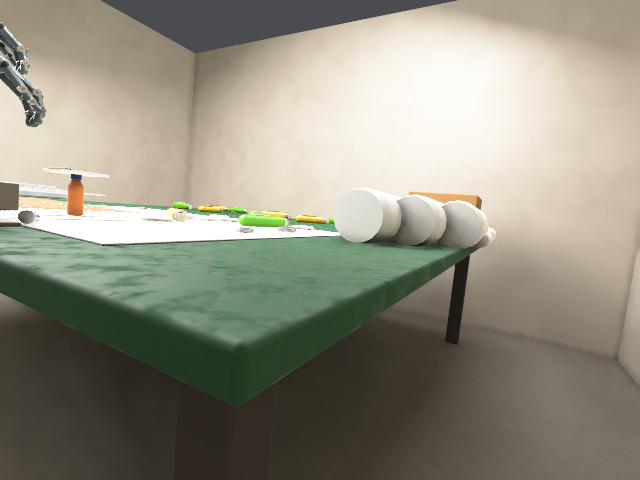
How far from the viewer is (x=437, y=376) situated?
1802 mm

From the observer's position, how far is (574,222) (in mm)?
2396

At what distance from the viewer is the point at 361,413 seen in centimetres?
140.0

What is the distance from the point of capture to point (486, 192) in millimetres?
2662

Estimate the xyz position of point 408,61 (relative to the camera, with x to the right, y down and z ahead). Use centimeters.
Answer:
(76.6, -154.4, 292.8)

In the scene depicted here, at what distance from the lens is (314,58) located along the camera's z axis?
337.8cm

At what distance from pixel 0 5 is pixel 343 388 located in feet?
12.34

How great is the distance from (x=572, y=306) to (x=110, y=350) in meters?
2.96

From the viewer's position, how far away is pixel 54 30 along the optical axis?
2943mm

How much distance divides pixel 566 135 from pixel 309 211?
218.3cm

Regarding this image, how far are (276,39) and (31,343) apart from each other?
3.40 m

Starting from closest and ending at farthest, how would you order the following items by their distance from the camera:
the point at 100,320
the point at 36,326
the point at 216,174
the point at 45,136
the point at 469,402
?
the point at 100,320, the point at 469,402, the point at 36,326, the point at 45,136, the point at 216,174

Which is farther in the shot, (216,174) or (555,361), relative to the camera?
(216,174)

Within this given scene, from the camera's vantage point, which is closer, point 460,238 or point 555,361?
point 460,238

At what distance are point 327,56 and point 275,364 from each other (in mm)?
3581

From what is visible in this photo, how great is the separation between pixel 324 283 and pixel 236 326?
0.20 metres

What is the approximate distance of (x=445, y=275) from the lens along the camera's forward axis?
9.285 ft

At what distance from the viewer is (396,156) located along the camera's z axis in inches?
118.23

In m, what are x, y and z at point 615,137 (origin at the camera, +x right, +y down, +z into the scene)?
(1.986, -0.689, 2.274)

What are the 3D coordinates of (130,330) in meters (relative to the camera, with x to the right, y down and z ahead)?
(-0.163, 0.078, 0.292)

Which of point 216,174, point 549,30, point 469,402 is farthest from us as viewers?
point 216,174

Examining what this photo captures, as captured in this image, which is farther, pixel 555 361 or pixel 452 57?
pixel 452 57

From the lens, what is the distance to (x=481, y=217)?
4.304 ft
